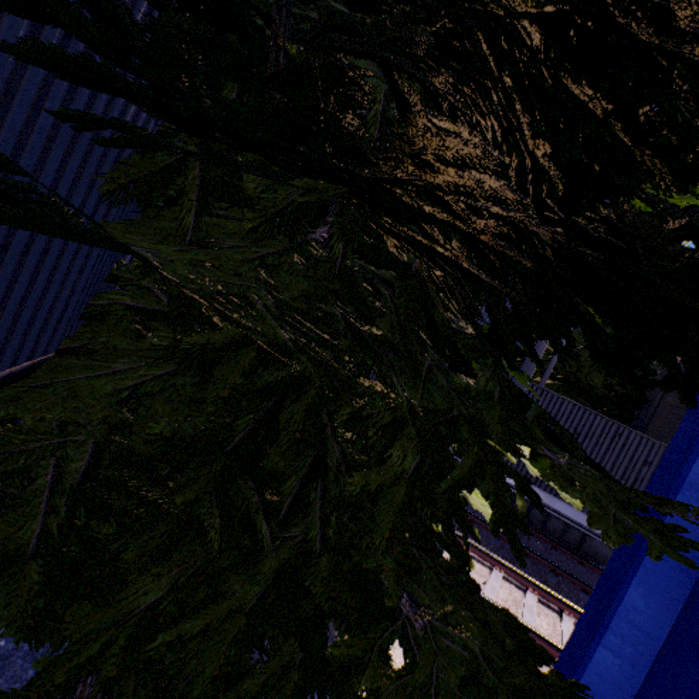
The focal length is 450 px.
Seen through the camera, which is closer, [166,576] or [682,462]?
[166,576]

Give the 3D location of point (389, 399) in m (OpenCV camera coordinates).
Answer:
(0.28, 0.33, 2.98)

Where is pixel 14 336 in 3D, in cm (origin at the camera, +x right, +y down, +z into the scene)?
(-177, -7, 262)

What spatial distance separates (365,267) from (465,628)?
2996 millimetres

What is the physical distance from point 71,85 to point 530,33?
2.31 metres

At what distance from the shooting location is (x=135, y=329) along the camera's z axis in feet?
12.0

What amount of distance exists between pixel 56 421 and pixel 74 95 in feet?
4.96

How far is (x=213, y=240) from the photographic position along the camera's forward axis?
2980mm

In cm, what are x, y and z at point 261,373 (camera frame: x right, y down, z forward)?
(-70, 20, 385)

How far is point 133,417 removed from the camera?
277 cm

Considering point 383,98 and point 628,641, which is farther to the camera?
point 628,641

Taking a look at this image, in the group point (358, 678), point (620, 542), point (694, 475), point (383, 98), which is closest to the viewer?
point (358, 678)

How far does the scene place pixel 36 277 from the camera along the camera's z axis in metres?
2.54

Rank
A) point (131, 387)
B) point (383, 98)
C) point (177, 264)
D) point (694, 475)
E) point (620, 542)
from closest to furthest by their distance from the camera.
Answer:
point (177, 264)
point (620, 542)
point (131, 387)
point (383, 98)
point (694, 475)

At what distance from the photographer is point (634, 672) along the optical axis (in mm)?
4144

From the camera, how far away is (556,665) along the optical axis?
16.9 ft

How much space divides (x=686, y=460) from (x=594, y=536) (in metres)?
7.51

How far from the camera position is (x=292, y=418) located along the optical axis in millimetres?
2683

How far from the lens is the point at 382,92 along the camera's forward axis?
3659 mm

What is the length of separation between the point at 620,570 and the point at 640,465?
23.3ft

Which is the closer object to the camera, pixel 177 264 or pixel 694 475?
pixel 177 264

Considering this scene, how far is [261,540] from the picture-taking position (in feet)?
8.77

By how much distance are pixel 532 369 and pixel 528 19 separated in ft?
15.5
